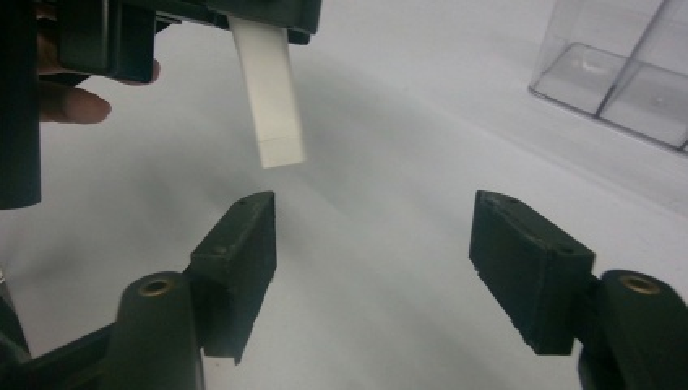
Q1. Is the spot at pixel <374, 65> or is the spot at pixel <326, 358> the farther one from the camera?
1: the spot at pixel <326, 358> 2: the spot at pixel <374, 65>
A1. 2

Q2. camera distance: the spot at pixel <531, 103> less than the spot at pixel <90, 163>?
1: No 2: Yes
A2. 2

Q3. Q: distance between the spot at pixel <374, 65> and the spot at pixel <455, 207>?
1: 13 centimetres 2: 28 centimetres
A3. 1

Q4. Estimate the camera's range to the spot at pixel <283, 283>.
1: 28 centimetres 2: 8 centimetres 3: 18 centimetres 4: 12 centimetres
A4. 3

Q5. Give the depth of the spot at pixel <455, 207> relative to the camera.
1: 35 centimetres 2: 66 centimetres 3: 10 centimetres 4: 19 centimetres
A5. 4

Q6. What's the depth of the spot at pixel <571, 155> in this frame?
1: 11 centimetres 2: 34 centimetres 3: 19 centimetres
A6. 3

